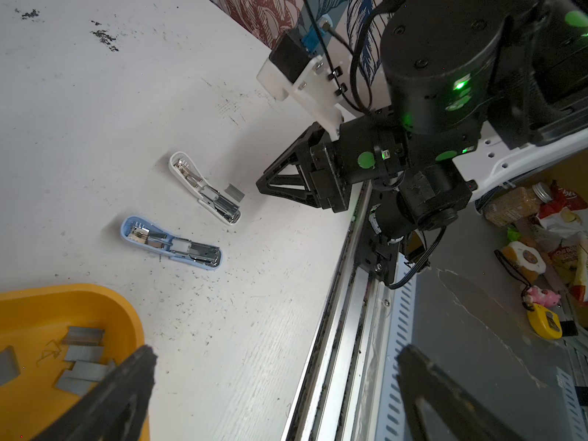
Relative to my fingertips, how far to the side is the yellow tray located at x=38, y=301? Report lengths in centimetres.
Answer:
Looks like 17.6 cm to the left.
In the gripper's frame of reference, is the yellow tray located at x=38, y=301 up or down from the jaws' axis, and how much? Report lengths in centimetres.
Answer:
Shift 5.0 cm down.
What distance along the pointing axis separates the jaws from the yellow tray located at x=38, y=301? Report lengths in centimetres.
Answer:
Estimated 8.0 cm.
